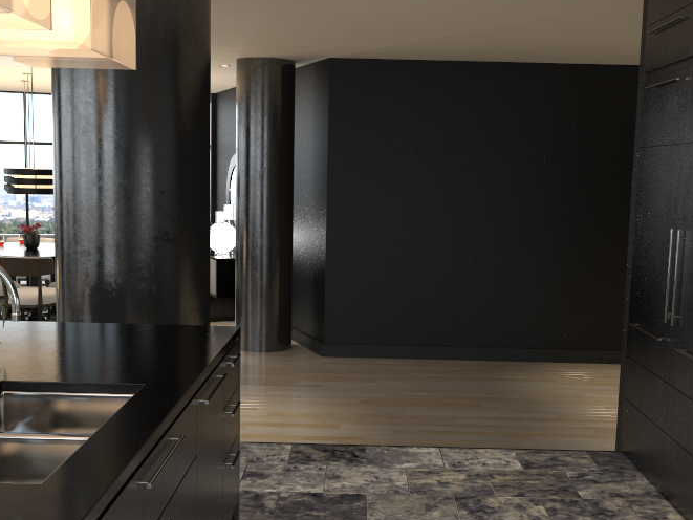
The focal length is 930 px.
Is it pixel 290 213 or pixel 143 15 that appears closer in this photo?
pixel 143 15

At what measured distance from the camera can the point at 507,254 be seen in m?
8.53

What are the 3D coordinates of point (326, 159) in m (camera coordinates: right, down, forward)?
(-0.18, -0.91, 8.51)

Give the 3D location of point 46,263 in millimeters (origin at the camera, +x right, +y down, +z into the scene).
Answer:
(-2998, 41, 9310)

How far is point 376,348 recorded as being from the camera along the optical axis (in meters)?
8.61

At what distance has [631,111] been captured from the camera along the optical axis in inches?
331

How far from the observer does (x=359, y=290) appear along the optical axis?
28.2ft

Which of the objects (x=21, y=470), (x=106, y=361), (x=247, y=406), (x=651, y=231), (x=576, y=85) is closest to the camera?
(x=21, y=470)

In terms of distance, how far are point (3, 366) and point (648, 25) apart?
3572 mm

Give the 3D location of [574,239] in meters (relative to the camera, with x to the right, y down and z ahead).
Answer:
(2.10, -0.19, 8.51)

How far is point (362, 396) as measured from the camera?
23.3ft

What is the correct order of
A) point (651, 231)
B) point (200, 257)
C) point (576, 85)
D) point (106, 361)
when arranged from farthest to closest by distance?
point (576, 85) → point (200, 257) → point (651, 231) → point (106, 361)

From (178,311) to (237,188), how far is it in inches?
156

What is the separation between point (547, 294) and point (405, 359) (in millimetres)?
1455

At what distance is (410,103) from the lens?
27.6 ft

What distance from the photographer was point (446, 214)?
27.9 feet

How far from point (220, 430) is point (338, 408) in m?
3.51

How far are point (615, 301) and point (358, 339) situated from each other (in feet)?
7.95

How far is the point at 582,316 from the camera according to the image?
28.1ft

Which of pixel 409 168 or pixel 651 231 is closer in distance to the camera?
pixel 651 231

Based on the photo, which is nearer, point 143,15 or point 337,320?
point 143,15

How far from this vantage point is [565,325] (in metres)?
8.58

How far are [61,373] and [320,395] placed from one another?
4.39 m
